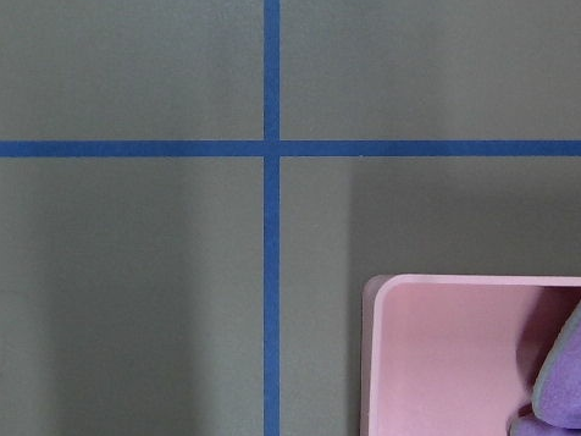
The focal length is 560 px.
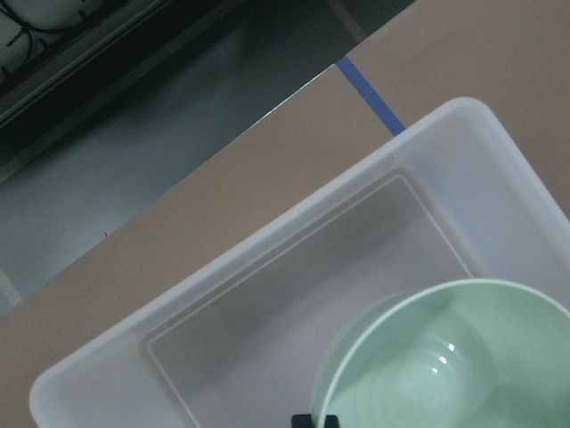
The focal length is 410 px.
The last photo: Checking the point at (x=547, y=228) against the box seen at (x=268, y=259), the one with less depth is the point at (x=547, y=228).
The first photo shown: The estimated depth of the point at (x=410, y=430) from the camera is 14 inches.
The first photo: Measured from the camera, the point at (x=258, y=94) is 14 inches away.
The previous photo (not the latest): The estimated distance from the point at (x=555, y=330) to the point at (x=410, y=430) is 4 inches.
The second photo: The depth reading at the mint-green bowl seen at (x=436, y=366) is 9 inches.
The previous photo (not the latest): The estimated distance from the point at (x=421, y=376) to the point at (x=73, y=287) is 9 inches.
